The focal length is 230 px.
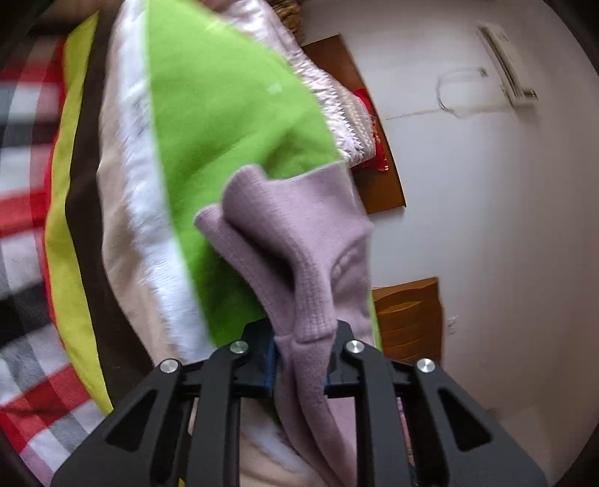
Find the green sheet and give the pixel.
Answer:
(224, 124)

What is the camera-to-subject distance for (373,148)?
117.7cm

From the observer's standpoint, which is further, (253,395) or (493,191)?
(493,191)

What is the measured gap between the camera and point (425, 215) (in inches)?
60.05

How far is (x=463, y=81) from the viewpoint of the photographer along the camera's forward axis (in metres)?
1.093

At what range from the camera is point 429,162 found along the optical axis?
140.5cm

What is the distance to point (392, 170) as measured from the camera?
1.474 metres

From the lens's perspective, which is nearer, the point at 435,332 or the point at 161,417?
the point at 161,417

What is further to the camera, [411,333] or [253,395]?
[411,333]

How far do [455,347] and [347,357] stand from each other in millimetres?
2411

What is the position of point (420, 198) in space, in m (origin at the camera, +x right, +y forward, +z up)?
(0.885, 1.502, 0.363)

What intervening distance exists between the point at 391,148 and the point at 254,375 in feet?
5.643

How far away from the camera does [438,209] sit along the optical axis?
1482mm

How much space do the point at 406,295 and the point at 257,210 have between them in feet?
5.906

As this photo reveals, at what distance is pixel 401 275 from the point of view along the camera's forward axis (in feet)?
5.563

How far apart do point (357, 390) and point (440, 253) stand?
1.849 metres

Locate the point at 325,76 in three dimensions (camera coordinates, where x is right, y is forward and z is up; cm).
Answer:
(15.1, 105.2, 97.9)

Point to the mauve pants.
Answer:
[299,239]

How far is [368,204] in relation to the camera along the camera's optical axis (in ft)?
5.253
